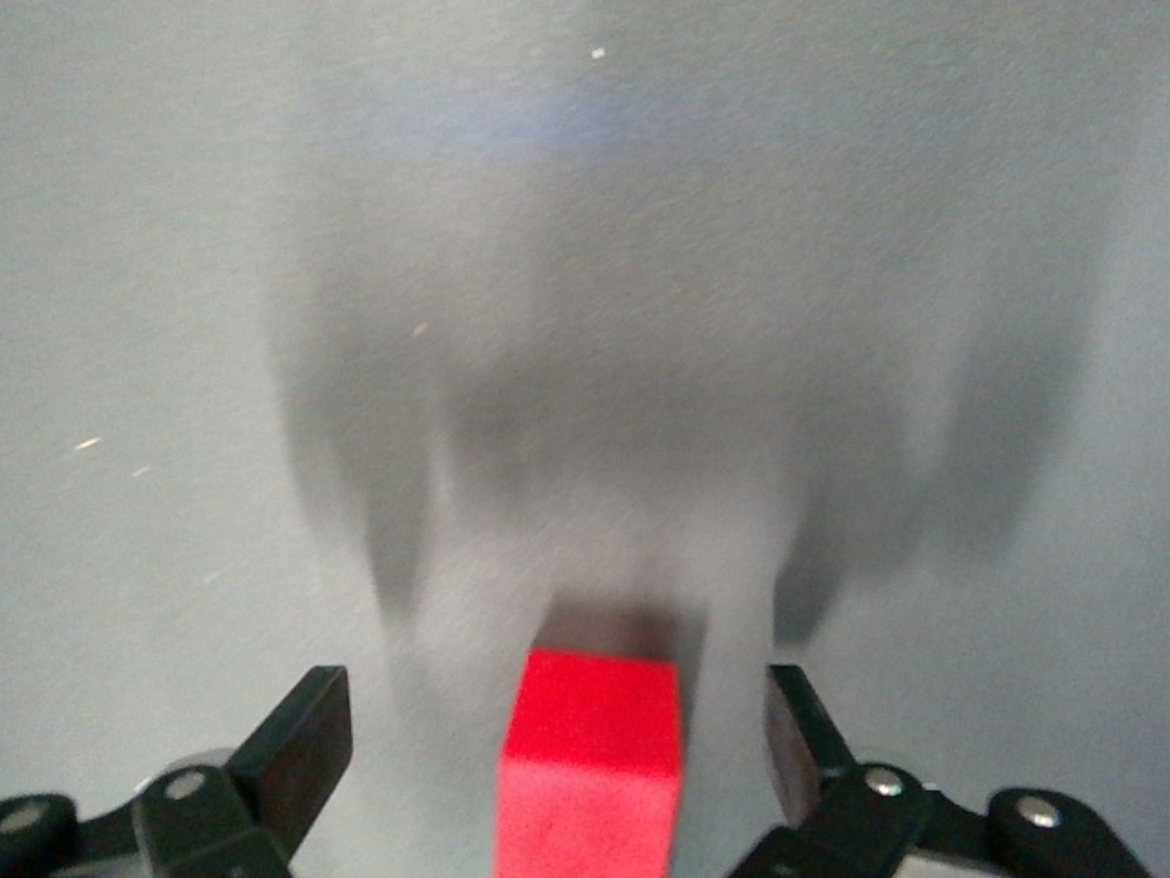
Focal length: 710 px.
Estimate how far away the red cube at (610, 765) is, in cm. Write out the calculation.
Actual span ≈ 3.4 cm
Opposite edges: (499, 762), (681, 768)
Span in pixels = √((681 - 499)² + (768 - 762)²) = 182 px
Distance = focal length · actual span / span in pixels = 710 · 3.4 / 182 = 13.3 cm
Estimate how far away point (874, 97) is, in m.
0.124
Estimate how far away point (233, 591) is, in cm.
16.4
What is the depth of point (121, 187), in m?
0.135
